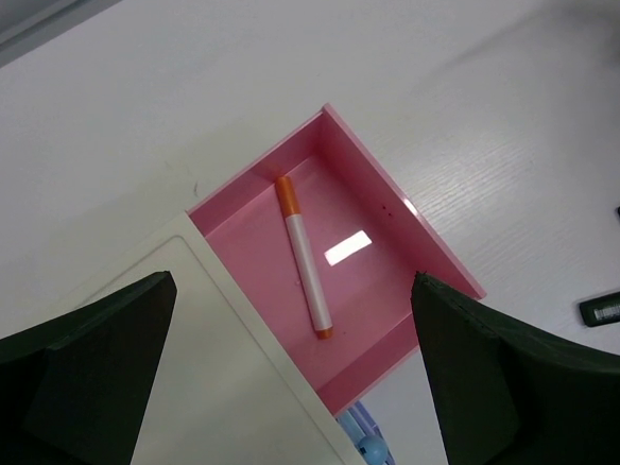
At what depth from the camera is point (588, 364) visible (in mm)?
66

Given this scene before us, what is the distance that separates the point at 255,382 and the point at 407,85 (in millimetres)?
321

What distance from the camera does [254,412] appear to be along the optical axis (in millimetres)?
230

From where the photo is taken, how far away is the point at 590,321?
381 millimetres

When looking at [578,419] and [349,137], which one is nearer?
[578,419]

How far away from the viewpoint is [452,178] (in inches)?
15.91

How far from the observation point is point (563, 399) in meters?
0.061

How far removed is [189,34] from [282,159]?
234 mm

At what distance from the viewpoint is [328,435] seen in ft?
0.750

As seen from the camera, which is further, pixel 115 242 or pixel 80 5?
pixel 80 5

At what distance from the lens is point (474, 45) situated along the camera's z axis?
1.374 feet

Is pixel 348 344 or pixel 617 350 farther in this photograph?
pixel 617 350

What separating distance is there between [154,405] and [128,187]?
0.795 ft

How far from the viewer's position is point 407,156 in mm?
407

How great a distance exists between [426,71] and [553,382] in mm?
406

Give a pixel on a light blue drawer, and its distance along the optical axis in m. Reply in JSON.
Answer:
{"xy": [373, 448], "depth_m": 0.262}

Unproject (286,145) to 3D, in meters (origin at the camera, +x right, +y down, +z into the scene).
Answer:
(-0.015, -0.054, 0.261)

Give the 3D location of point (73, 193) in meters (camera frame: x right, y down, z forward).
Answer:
(-0.233, -0.038, 0.406)

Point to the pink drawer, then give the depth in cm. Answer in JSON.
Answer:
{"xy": [431, 254], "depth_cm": 26.1}
